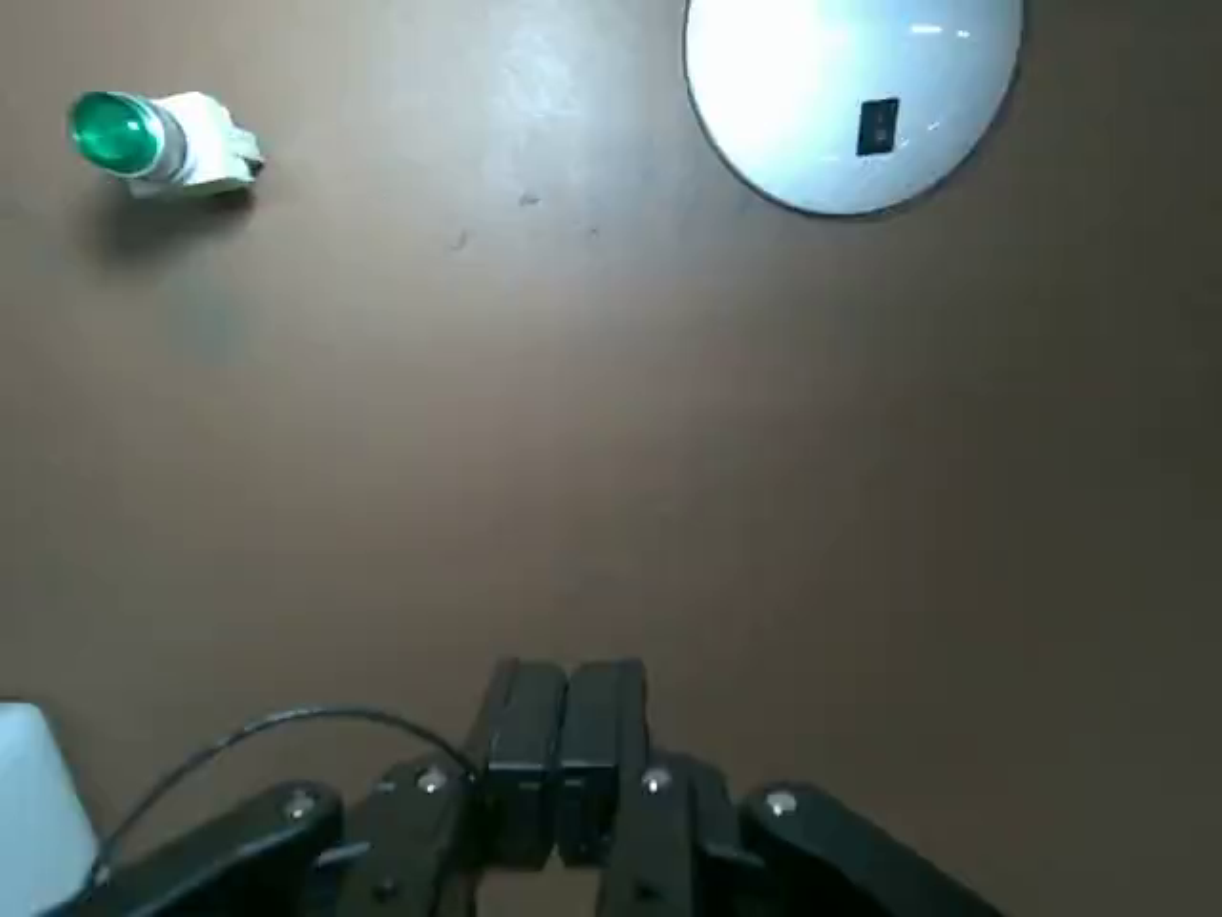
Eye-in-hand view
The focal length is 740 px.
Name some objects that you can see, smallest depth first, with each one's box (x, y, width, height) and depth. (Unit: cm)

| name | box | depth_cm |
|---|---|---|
| white plastic object | [126, 92, 139, 107] | 27.3 |
| white plastic object | [685, 0, 338, 216] | 30.7 |

